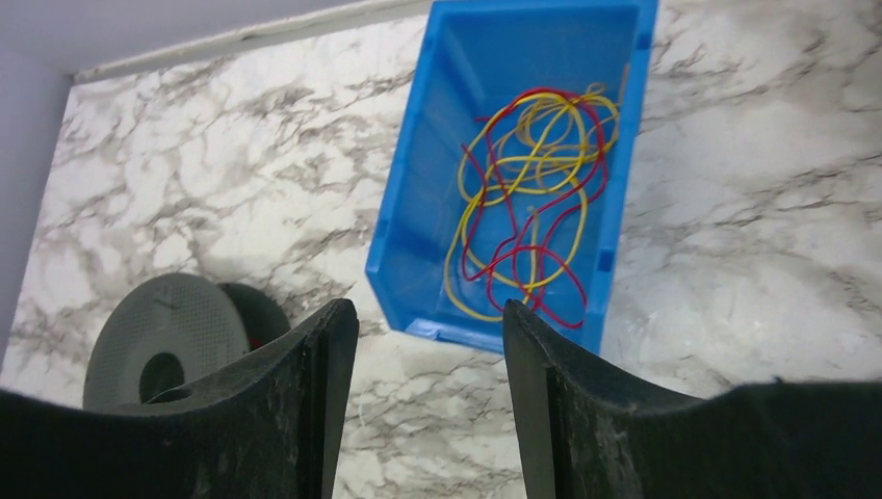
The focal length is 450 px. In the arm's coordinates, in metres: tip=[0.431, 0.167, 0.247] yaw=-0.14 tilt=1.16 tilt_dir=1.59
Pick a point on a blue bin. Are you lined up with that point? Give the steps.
Blue bin: pixel (416, 208)
Where the gripper would land, going straight down: (539, 346)
Gap right in the image ≈ -0.069 m
Gap up in the image ≈ 0.096 m
Image right, in the arm's axes = (cos(yaw), sin(yaw)) = (cos(-0.14), sin(-0.14)) = (0.990, -0.140)
Image up, in the arm's axes = (-sin(yaw), cos(yaw)) = (0.140, 0.990)
Move = gap right × image right + gap up × image up = -0.069 × (0.990, -0.140) + 0.096 × (0.140, 0.990) = (-0.055, 0.105) m
New position = tip + move = (0.431, 0.167) + (-0.055, 0.105) = (0.376, 0.272) m
Length of the move = √((-0.055)² + 0.105²) = 0.119 m
Lined up (within 0.02 m)? 0.119 ≥ 0.02, so no
